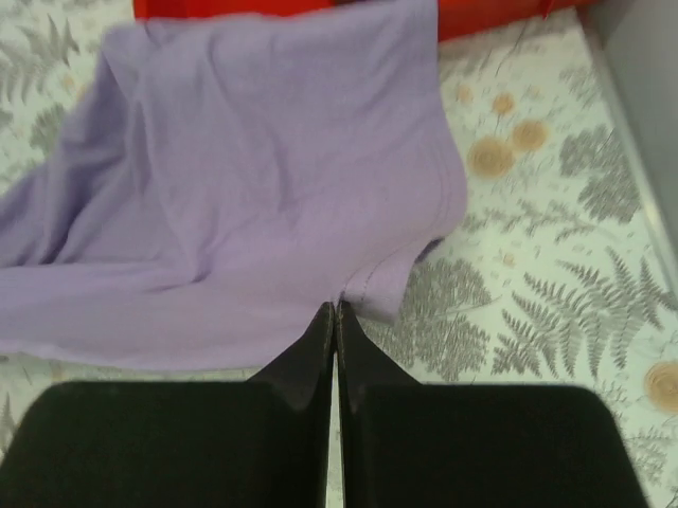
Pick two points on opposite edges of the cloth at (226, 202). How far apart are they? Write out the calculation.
True size ~ 27.7 cm
Endpoints: (211, 20), (241, 365)
Size in pixels = sqrt((241 - 211)**2 + (365 - 20)**2) = 346 px
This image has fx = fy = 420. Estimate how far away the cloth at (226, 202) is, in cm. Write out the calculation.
Distance = focal length * true size / size in pixels = 420 * 27.7 / 346 = 33.6 cm
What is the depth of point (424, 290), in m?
0.37
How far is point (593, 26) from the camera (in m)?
0.39
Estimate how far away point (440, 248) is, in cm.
37.3
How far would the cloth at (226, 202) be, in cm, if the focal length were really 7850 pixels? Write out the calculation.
Distance = focal length * true size / size in pixels = 7850 * 27.7 / 346 = 628.5 cm
